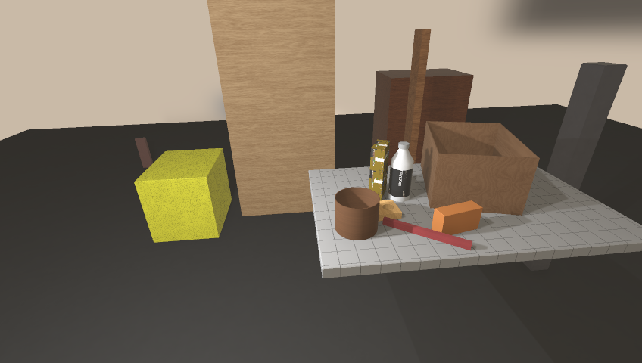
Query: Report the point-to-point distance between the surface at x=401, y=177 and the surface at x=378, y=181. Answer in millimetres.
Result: 66
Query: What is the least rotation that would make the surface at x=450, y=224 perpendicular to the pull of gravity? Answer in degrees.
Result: 90
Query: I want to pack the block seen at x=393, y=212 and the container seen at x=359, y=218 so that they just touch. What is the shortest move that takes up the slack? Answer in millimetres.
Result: 13
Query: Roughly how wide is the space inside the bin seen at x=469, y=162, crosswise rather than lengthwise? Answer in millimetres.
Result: 240
